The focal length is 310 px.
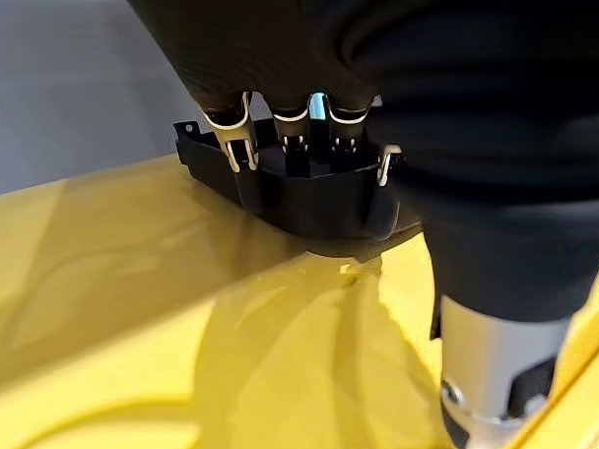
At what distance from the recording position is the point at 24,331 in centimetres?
13.8

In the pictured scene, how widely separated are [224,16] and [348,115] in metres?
0.079

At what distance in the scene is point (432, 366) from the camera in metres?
0.121

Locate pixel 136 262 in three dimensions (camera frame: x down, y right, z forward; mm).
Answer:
(22, -94, 181)

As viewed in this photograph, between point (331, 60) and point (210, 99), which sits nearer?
point (331, 60)

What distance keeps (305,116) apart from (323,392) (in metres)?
0.122

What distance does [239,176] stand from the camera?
155mm

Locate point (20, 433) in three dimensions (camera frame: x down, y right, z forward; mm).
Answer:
(69, -92, 99)

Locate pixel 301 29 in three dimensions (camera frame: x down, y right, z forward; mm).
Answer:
(-41, 1, 67)

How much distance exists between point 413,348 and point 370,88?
108 mm

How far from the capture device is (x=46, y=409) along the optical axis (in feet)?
0.347

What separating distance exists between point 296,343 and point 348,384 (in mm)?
27

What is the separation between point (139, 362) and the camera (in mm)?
120

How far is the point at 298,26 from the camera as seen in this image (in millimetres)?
67

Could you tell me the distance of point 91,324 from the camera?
0.138 metres

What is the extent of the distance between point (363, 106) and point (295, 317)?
0.319 ft

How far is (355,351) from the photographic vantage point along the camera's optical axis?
0.125m

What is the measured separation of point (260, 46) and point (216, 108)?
4.5 cm

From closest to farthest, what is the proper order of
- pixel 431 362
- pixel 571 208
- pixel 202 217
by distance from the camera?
pixel 571 208 → pixel 431 362 → pixel 202 217

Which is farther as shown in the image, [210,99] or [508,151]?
[210,99]

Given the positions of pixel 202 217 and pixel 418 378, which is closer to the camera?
pixel 418 378

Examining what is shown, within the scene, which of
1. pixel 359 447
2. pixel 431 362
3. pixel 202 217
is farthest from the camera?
pixel 202 217

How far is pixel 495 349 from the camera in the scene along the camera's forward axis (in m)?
0.063
